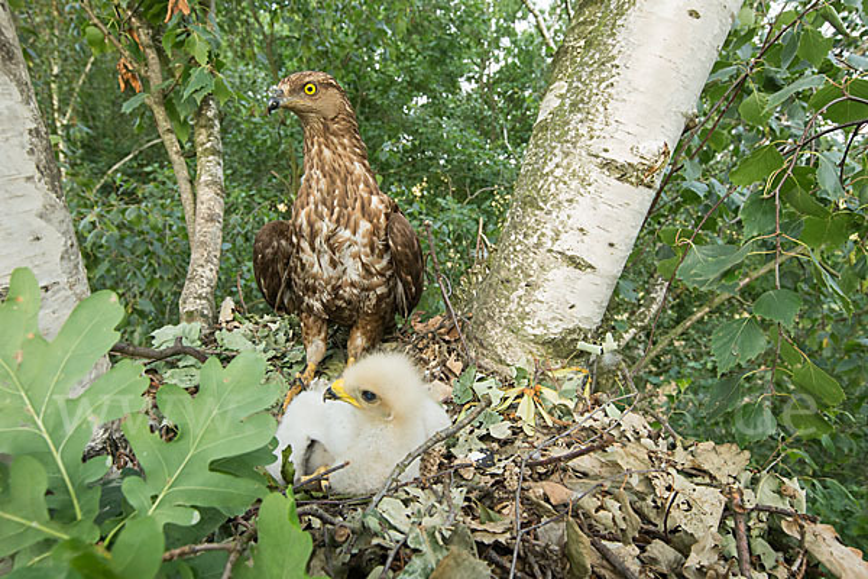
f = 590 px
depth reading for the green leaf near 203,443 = 347 millimeters
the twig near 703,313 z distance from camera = 1063 millimeters
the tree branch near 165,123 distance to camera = 929 millimeters
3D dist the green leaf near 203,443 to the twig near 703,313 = 949 millimeters
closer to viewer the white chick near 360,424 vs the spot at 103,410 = The spot at 103,410
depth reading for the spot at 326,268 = 796 millimeters
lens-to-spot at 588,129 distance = 637 millimeters
